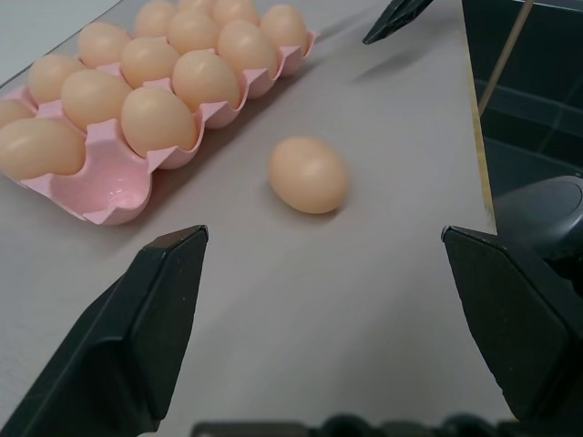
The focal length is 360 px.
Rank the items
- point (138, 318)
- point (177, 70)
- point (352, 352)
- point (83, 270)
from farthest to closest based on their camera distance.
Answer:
point (177, 70) → point (83, 270) → point (352, 352) → point (138, 318)

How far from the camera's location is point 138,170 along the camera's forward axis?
0.203 metres

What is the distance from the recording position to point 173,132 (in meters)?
0.200

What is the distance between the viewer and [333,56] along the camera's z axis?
1.010 ft

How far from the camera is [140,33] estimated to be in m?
0.270

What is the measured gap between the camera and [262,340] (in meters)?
0.155

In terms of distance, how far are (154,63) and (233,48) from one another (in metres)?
0.052

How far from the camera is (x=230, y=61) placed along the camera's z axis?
0.239 m

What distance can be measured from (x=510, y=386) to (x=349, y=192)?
5.74 inches

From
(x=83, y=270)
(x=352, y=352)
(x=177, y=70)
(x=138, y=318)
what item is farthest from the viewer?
(x=177, y=70)

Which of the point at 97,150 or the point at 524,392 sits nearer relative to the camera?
the point at 524,392

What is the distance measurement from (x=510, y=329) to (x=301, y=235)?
12.6cm

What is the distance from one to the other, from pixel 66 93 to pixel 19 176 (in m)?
0.055

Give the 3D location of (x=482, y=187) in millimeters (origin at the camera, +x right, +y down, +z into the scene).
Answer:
(112, -19, 210)

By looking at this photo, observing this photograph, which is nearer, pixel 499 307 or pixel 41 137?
pixel 499 307

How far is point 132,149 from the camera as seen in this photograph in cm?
20.8

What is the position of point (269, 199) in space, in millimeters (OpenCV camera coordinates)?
(-13, -12, 208)

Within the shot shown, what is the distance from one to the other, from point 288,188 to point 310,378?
0.090m

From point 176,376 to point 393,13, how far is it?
27.0cm

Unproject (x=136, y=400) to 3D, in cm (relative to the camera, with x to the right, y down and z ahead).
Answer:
(-2.8, 3.3, 6.4)

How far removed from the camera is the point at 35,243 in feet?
0.633

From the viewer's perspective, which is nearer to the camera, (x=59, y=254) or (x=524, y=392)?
(x=524, y=392)

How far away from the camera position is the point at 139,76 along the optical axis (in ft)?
0.745
